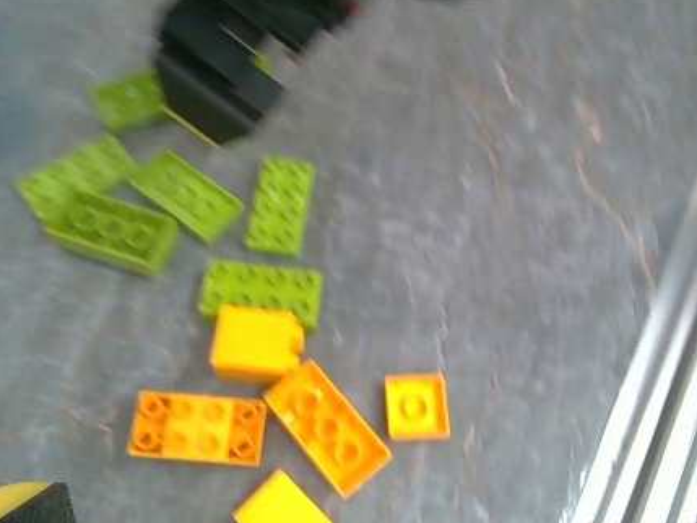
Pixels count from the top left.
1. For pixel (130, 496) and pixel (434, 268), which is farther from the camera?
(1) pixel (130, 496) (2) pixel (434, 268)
2
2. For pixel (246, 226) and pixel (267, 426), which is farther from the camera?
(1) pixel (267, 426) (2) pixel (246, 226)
2
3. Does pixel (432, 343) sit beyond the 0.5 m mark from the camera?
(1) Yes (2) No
2
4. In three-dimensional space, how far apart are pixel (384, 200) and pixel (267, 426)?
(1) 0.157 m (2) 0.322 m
1
